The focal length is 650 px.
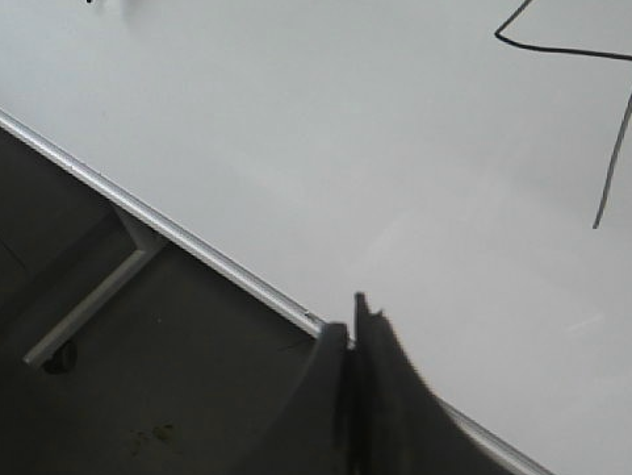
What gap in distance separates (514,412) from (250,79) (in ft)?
0.95

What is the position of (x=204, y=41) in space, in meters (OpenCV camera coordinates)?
(-0.082, -0.144, 0.473)

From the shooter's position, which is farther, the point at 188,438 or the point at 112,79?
the point at 188,438

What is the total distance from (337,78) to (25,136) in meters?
0.37

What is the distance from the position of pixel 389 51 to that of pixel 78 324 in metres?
1.11

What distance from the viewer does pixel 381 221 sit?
438 millimetres

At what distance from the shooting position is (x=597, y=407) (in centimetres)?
39.1

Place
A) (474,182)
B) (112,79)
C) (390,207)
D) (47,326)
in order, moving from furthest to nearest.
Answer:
(47,326) > (112,79) > (390,207) > (474,182)

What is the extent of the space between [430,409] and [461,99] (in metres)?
0.32

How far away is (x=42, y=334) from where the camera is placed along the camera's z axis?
4.496 ft

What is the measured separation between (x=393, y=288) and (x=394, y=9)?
0.19 meters

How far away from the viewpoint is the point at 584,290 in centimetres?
36.9

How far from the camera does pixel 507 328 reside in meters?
0.41

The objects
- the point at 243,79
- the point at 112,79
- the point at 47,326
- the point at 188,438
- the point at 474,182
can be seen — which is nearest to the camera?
the point at 474,182

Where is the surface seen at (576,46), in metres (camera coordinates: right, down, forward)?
(0.135, -0.099, 0.326)

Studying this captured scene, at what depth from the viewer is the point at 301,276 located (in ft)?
1.64

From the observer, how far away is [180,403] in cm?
125.5

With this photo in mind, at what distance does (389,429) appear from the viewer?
8.0 cm

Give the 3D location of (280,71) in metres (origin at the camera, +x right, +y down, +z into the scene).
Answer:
(-0.025, -0.115, 0.443)

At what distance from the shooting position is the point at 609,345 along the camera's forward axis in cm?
37.2

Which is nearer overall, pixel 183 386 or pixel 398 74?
pixel 398 74

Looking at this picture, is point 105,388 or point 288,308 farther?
point 105,388

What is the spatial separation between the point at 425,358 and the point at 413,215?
4.22 inches
